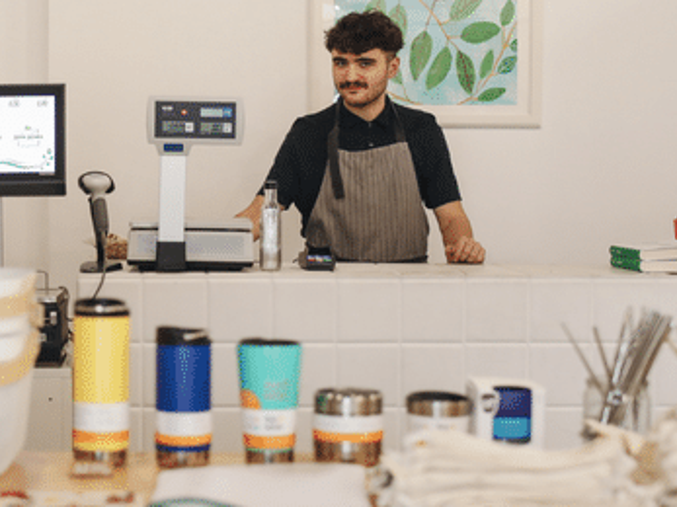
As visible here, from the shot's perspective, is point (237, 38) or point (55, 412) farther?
point (237, 38)

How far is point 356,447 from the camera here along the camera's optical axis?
1339 millimetres

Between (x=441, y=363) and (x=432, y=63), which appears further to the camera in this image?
(x=432, y=63)

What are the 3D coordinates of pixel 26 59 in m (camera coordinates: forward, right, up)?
(3.41, -1.09, 0.68)

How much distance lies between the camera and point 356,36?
3009mm

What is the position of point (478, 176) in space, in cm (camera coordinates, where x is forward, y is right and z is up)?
(372, 49, 28)

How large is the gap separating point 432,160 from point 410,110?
0.63ft

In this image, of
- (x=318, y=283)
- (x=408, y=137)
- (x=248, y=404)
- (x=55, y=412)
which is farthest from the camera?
(x=408, y=137)

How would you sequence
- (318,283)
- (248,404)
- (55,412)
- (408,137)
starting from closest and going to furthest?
(248,404)
(318,283)
(55,412)
(408,137)

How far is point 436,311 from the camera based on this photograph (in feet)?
6.20

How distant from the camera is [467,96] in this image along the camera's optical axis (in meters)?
3.70

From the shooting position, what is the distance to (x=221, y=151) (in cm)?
353

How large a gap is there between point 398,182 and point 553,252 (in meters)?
0.85

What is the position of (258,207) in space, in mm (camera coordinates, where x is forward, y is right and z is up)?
(2764, -221, 126)

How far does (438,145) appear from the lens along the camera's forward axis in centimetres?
326

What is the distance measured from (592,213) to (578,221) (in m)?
0.06

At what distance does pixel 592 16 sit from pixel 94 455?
2.92 metres

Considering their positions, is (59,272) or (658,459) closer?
(658,459)

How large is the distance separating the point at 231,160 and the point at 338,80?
608 millimetres

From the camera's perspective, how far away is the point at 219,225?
197 cm

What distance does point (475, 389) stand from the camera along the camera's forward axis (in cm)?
128

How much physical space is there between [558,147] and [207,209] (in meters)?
1.28

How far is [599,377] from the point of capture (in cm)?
139
